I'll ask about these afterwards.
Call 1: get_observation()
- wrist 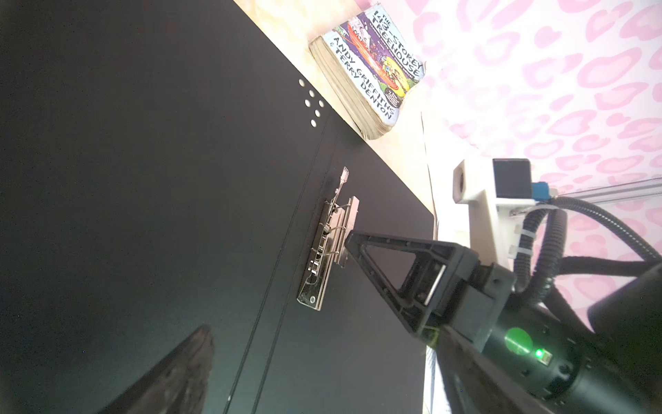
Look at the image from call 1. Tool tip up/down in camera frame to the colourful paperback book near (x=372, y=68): Up
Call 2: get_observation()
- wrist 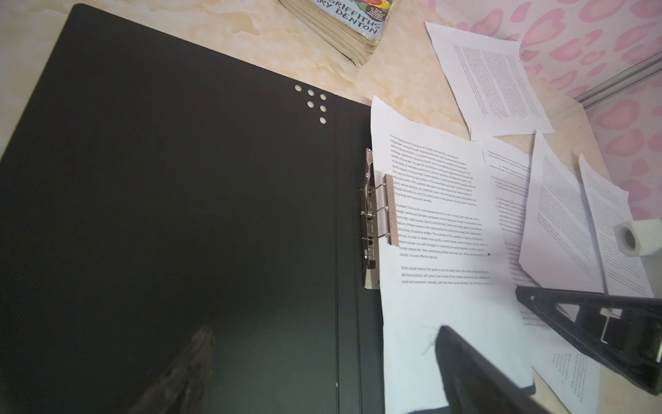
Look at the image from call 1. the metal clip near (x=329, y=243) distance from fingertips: 5.4 in
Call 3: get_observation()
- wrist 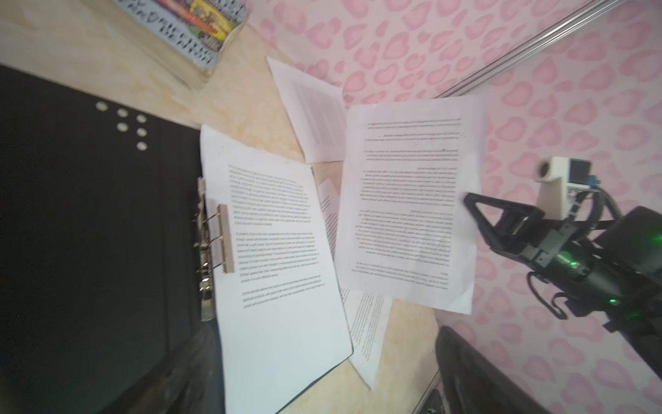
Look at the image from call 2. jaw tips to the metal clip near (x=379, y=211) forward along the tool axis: 5.6 in
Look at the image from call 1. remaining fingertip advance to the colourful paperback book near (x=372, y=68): 11.3 in
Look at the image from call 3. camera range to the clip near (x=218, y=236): 9.3 in
